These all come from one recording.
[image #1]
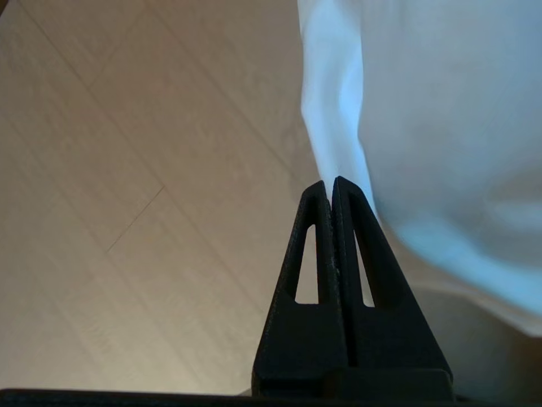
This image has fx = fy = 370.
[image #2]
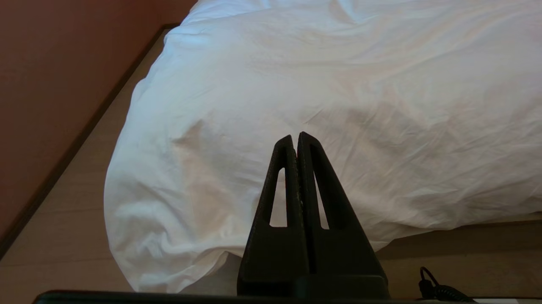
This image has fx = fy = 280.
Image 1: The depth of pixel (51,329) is 97.9 cm.
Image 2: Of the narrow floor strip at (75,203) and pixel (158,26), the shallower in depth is the narrow floor strip at (75,203).
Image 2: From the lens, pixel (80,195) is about 105.9 cm away.
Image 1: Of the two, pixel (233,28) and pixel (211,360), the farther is pixel (211,360).
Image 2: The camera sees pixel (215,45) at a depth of 49.1 cm.
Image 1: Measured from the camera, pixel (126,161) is 79.5 cm away.
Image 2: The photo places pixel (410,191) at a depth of 38.0 cm.
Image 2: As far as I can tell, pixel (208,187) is 39.9 cm from the camera.
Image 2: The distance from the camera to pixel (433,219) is 39.5 cm.
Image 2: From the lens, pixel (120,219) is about 43.8 cm away.
